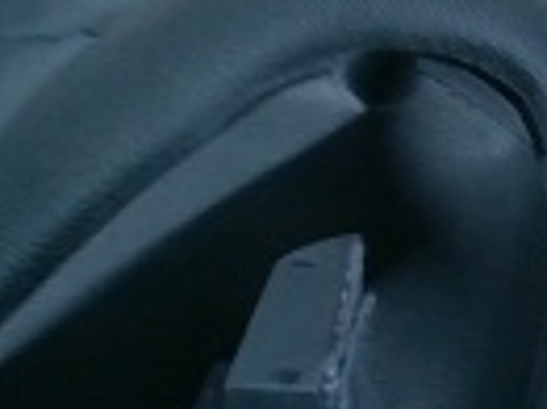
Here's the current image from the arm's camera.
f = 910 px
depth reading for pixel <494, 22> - 10 cm.
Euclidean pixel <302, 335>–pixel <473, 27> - 4 cm.
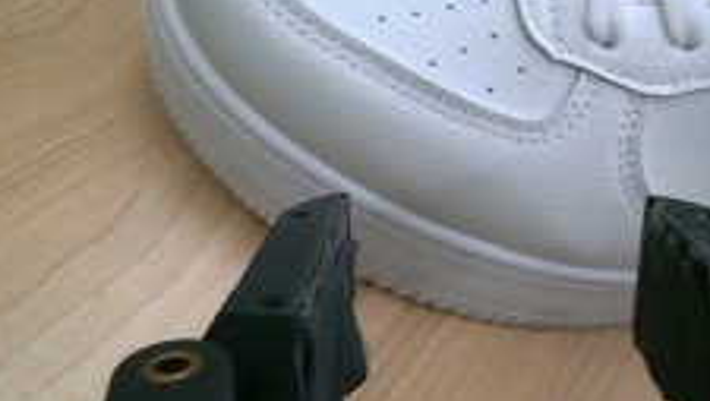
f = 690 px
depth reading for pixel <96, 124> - 17 cm.
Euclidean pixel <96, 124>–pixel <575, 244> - 12 cm.
